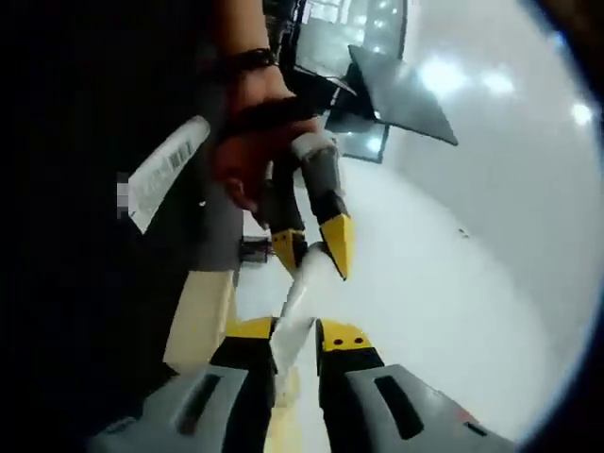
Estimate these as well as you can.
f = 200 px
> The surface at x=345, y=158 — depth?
Roughly 96.2 inches
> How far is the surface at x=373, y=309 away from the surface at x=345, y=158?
Roughly 86.8 inches
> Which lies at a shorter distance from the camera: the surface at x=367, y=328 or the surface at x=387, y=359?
The surface at x=387, y=359
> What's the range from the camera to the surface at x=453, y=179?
Roughly 56.5 inches
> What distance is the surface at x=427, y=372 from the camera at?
Roughly 14.9 inches
